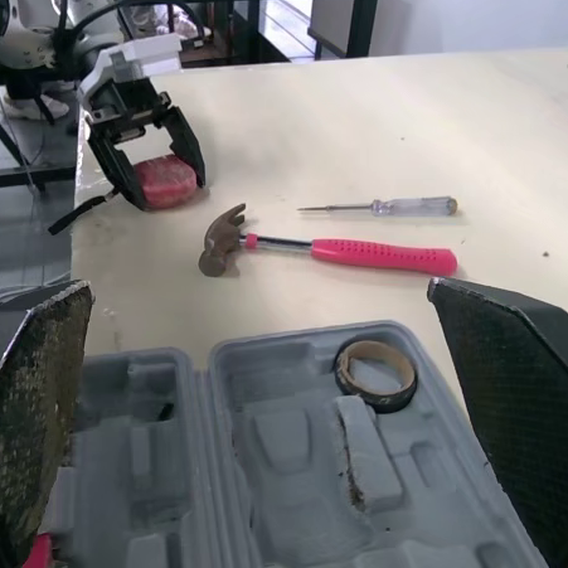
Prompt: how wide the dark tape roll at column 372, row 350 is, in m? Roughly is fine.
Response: Close to 0.04 meters.

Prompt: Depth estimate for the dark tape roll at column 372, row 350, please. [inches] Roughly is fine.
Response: The camera is 11 inches from the dark tape roll at column 372, row 350.

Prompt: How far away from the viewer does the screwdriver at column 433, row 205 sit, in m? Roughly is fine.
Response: 0.40 meters from the camera.

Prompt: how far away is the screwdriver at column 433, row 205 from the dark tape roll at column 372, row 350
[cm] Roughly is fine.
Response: About 17 centimeters apart.

